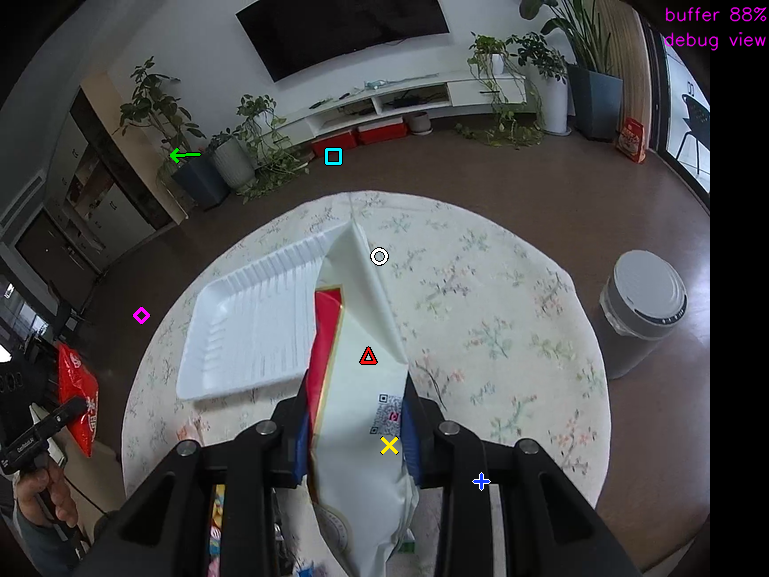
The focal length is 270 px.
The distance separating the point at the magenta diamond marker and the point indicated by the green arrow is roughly 1406 mm.
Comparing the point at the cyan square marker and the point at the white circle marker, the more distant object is the point at the cyan square marker.
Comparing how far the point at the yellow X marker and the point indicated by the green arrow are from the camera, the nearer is the point at the yellow X marker.
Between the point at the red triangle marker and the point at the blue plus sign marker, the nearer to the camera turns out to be the point at the blue plus sign marker.
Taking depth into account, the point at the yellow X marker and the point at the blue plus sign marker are 40 mm apart.
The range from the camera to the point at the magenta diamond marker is 1537 mm.
